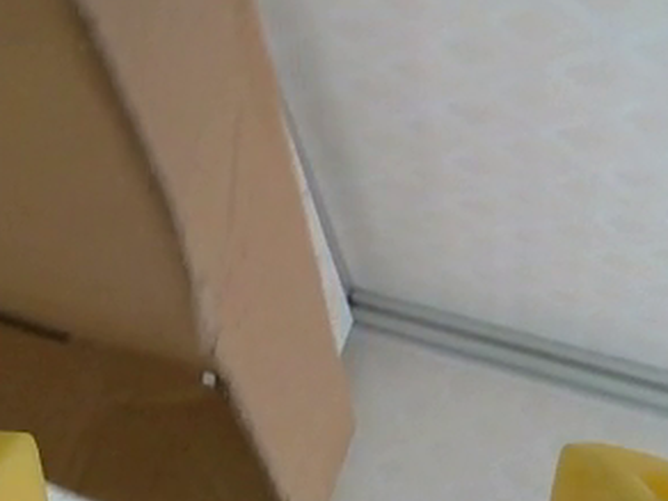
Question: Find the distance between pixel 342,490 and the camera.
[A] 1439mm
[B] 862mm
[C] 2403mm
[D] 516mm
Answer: [B]

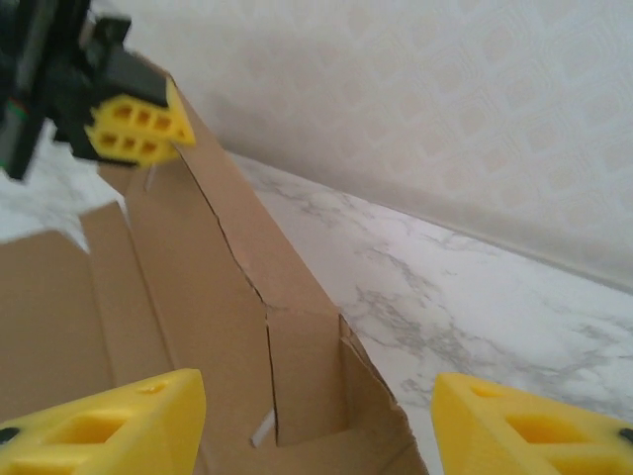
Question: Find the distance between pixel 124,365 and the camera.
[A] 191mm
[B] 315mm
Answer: [B]

